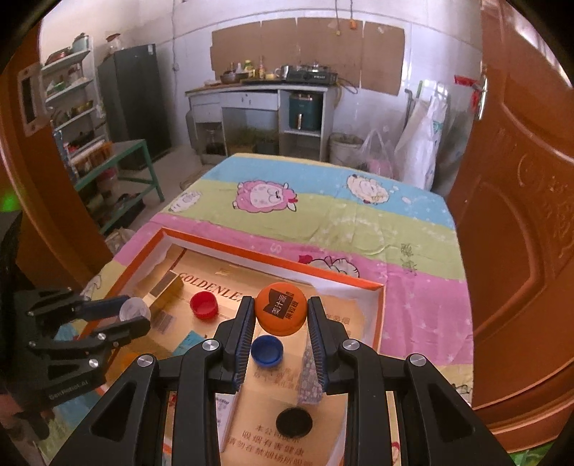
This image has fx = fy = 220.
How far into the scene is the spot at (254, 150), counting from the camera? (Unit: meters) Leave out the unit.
1.70

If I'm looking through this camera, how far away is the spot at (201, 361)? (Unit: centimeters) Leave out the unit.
7

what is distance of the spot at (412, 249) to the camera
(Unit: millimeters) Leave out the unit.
297

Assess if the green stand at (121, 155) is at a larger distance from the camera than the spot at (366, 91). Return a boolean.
false

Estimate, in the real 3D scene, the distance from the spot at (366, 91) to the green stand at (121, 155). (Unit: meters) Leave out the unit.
1.90

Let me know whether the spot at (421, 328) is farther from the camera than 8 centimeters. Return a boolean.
true

